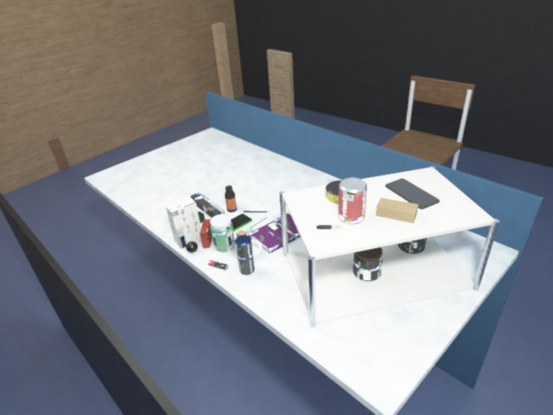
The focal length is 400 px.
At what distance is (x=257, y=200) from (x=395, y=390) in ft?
3.114

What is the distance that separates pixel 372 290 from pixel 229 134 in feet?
4.537

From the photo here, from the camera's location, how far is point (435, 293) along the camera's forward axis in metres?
1.207

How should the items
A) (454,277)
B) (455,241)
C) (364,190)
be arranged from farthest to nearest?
(455,241)
(454,277)
(364,190)

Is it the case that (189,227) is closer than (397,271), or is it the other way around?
(397,271)

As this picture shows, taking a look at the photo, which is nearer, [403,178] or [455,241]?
[403,178]

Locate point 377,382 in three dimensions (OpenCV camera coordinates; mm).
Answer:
(247, 430, 994)

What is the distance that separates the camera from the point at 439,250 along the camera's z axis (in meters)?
1.365

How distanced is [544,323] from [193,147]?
2.027 m

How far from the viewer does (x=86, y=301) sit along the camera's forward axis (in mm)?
1116

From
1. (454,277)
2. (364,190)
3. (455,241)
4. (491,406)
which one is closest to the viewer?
(364,190)

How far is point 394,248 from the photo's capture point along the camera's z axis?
1386 millimetres

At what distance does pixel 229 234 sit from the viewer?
1406 mm

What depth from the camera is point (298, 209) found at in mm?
1186

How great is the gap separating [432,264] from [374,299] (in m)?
0.257

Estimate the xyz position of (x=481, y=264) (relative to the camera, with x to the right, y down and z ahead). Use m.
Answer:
(0.590, 0.163, 1.164)

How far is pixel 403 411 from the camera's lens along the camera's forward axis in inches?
67.79

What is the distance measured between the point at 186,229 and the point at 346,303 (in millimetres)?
619

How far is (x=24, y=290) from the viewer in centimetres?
248.8

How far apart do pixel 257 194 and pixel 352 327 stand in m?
0.782

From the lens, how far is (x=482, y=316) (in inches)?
62.10

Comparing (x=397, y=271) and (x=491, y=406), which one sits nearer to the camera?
(x=397, y=271)

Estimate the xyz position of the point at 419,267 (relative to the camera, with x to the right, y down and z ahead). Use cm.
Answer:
(46.0, 19.3, 130.2)
